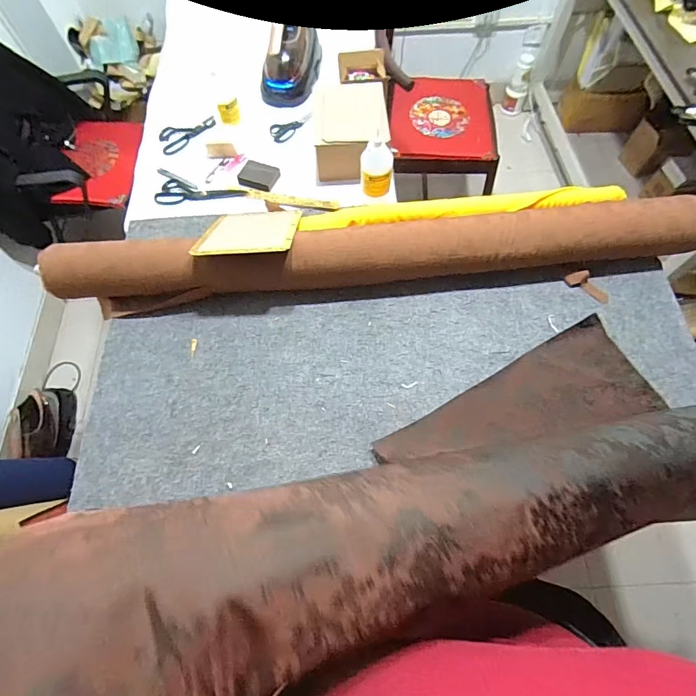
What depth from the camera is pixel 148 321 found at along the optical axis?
940 millimetres

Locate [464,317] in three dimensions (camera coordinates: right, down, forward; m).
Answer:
(0.259, -0.068, 0.920)

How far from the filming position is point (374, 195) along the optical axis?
100.9cm

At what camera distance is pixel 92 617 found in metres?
0.16

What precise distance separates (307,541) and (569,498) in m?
0.20

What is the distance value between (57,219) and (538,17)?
211.2 cm

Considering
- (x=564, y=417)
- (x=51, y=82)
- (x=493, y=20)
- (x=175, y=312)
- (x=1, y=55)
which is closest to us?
(x=564, y=417)

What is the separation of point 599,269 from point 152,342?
3.301 ft

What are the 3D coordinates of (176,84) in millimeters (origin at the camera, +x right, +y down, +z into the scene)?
(-483, -741, 1167)

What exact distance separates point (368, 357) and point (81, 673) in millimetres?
757

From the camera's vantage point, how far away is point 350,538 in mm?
219

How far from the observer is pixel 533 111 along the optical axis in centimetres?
199.3

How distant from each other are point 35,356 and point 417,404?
61.54 inches

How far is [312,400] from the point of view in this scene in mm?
857

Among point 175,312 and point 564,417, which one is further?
point 175,312

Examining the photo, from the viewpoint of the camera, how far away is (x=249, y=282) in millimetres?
894

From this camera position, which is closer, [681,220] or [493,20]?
[681,220]

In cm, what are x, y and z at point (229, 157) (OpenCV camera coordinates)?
(-31.7, -50.9, 110.7)

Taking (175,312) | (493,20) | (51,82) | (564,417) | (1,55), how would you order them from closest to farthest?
(564,417), (175,312), (1,55), (51,82), (493,20)

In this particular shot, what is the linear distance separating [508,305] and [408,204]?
34.2 cm

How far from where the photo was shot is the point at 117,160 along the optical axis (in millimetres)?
1491

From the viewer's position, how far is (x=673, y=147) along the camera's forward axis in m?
1.68

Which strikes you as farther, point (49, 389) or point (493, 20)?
point (493, 20)
